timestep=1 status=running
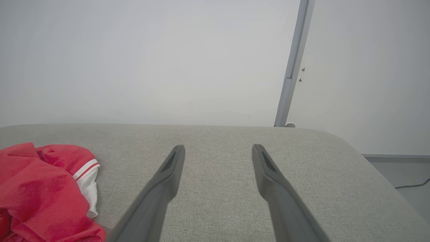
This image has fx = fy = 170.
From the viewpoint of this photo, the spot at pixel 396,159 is 78.4 cm away.
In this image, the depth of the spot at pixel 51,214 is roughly 19.3 cm.
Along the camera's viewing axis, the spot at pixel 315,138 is 41.5 cm out.
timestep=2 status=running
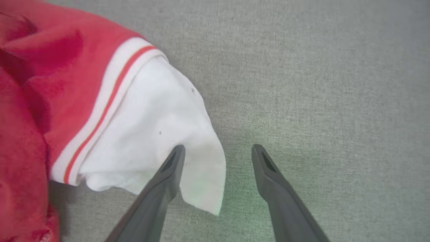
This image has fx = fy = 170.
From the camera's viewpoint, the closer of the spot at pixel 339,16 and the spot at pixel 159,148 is the spot at pixel 159,148.
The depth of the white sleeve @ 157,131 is 9.9 cm.
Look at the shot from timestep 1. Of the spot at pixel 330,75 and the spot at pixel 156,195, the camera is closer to the spot at pixel 156,195.
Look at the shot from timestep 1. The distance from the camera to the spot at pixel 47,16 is 47.1 cm.
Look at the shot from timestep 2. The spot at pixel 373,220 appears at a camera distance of 12.5 cm.
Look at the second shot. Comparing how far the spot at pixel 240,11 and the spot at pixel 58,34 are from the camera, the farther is the spot at pixel 240,11.
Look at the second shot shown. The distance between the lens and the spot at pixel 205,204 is 11.7 cm.
